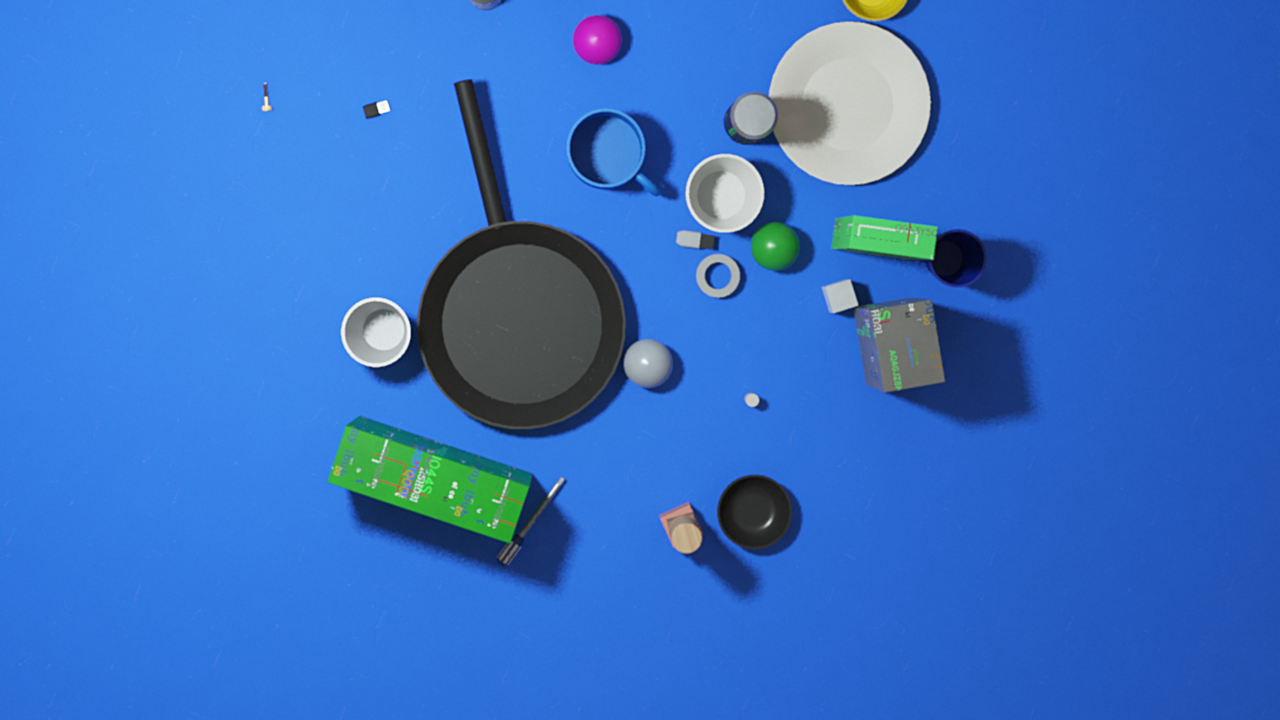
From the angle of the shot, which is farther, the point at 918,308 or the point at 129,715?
the point at 129,715

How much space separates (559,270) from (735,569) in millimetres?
408

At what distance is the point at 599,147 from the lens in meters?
2.686

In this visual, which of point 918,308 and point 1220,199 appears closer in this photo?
point 918,308

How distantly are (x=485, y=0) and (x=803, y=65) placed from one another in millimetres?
378

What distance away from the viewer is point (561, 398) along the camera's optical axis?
268.8cm

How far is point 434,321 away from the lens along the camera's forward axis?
8.775 feet

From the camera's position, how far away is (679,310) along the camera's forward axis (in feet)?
8.859

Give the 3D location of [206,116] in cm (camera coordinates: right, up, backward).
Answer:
(-50.3, 28.2, -267.6)

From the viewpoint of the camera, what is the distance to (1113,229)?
271.0cm

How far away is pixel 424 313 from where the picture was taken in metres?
2.656

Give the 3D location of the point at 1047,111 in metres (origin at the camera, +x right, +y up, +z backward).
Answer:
(0.477, 0.291, -2.702)

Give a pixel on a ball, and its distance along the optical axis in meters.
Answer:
[775, 246], 2.643 meters

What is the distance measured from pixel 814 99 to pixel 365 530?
2.385 ft

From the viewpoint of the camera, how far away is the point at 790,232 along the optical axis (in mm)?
2655

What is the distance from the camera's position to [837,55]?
268.7cm

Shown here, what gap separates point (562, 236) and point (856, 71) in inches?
15.53
